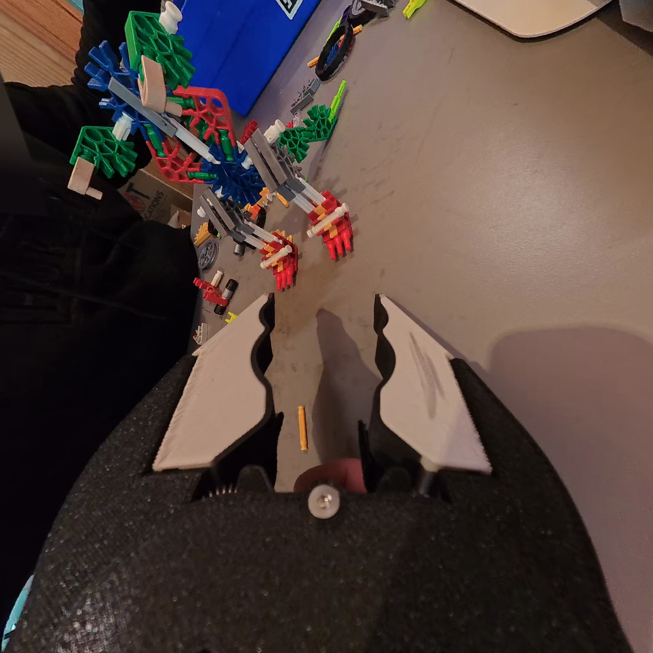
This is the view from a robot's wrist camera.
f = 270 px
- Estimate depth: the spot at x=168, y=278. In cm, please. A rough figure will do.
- 32 cm
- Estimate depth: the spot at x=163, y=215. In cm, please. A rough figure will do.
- 283 cm
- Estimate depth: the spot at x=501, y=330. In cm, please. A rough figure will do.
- 11 cm
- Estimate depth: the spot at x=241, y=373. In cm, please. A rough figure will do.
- 9 cm
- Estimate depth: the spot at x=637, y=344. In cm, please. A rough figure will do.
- 9 cm
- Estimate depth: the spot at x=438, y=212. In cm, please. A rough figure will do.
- 15 cm
